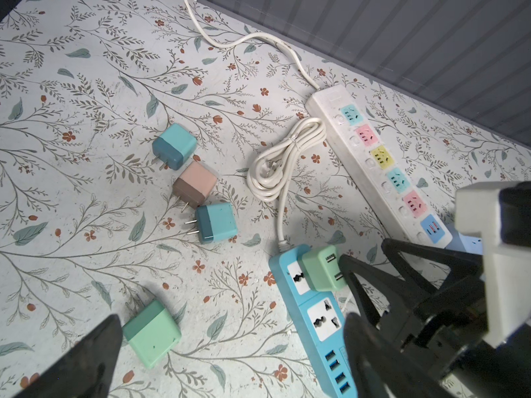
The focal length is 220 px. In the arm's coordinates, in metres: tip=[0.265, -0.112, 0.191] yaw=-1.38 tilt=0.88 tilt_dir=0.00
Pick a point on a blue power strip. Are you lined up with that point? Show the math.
Blue power strip: at (320, 331)
Spot straight below the gripper: (193, 309)
Error right in the picture ≈ 0.141 m
Error up in the picture ≈ -0.021 m
Picture right, in the arm's axes = (cos(yaw), sin(yaw)) = (cos(-1.38), sin(-1.38)) = (0.190, -0.982)
Picture up, in the arm's axes = (-sin(yaw), cos(yaw)) = (0.982, 0.190)
Move = error right × picture right + error up × picture up = 0.141 × (0.190, -0.982) + (-0.021) × (0.982, 0.190) = (0.006, -0.142) m
Goal = tip + move = (0.265, -0.112) + (0.006, -0.142) = (0.271, -0.254) m
Distance to move = √(0.006² + (-0.142)²) = 0.142 m
Lined up (within 0.02 m)? 0.142 ≥ 0.02, so no
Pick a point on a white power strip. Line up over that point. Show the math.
White power strip: at (379, 162)
Spot straight below the gripper: (193, 309)
Error right in the picture ≈ 0.281 m
Error up in the picture ≈ 0.201 m
Picture right, in the arm's axes = (cos(yaw), sin(yaw)) = (cos(-1.38), sin(-1.38)) = (0.190, -0.982)
Picture up, in the arm's axes = (-sin(yaw), cos(yaw)) = (0.982, 0.190)
Move = error right × picture right + error up × picture up = 0.281 × (0.190, -0.982) + 0.201 × (0.982, 0.190) = (0.251, -0.238) m
Goal = tip + move = (0.265, -0.112) + (0.251, -0.238) = (0.516, -0.350) m
Distance to move = √(0.251² + (-0.238)²) = 0.346 m
Already lined up (within 0.02 m)? 0.346 ≥ 0.02, so no
